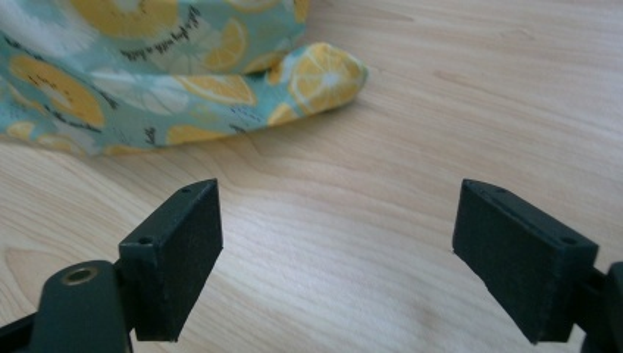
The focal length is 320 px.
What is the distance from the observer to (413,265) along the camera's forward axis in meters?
0.148

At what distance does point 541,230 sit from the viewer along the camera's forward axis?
0.224ft

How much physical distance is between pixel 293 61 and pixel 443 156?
10.1cm

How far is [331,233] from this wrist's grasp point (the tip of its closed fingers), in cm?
5.4

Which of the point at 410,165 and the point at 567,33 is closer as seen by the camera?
the point at 410,165

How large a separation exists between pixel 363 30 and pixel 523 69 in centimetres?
11.5

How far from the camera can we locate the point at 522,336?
0.128 meters

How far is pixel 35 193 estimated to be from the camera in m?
0.204

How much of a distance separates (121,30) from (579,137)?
9.86 inches

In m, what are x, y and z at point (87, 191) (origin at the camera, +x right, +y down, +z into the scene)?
(-0.140, 0.009, 0.199)

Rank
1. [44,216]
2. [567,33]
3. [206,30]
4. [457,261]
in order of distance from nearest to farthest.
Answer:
[457,261] < [206,30] < [44,216] < [567,33]

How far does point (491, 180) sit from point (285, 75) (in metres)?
0.126

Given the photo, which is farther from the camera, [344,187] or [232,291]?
[344,187]

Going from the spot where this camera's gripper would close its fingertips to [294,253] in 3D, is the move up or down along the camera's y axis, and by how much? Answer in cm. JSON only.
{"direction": "down", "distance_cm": 3.0}

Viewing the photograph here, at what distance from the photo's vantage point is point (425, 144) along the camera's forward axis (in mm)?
183

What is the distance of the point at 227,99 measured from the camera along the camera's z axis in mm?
181

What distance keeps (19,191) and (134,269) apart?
0.683 feet

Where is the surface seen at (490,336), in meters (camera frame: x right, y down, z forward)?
(0.073, 0.065, 0.129)

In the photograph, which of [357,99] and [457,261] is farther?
[357,99]

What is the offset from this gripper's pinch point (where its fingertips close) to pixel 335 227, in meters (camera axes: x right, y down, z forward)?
(0.004, 0.017, 0.051)

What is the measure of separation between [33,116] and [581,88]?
341 mm

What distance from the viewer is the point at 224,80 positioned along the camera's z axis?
0.185 m

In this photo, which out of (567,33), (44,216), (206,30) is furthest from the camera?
(567,33)

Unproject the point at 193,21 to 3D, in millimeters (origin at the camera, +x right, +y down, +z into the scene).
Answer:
(-61, -82, 166)

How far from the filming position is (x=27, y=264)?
0.177m

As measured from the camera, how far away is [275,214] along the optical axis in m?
0.173

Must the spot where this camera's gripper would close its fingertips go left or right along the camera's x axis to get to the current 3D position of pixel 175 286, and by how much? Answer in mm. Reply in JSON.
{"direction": "left", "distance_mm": 39}
